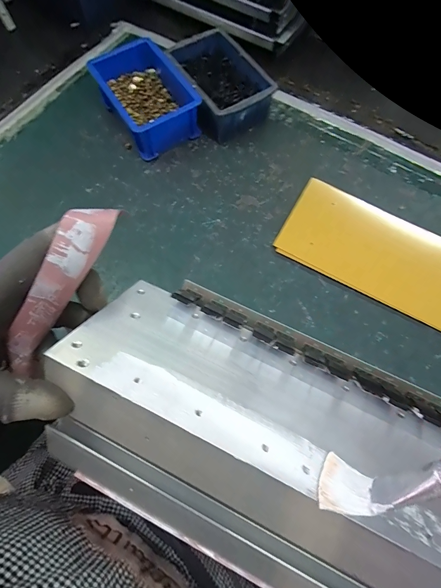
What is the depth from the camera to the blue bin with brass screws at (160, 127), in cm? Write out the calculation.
Edge pixels: (122, 45), (174, 146)
Physical span parallel to the image plane ≈ 15.7 cm
Apparent span = √((174 - 122)² + (146 - 45)²) = 114 px
Focal length ≈ 310 px
Distance = focal length × physical span / apparent span = 310 × 15.7 / 114 = 42.7 cm
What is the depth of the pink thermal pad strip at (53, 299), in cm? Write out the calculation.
Edge pixels: (97, 208), (14, 373)
Physical span parallel to the image plane ≈ 11.6 cm
Apparent span = √((97 - 14)² + (373 - 208)²) = 185 px
Distance = focal length × physical span / apparent span = 310 × 11.6 / 185 = 19.4 cm
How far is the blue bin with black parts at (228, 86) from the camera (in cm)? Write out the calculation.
Edge pixels: (204, 31), (248, 129)
Physical span parallel to the image plane ≈ 15.0 cm
Apparent span = √((248 - 204)² + (129 - 31)²) = 107 px
Distance = focal length × physical span / apparent span = 310 × 15.0 / 107 = 43.5 cm
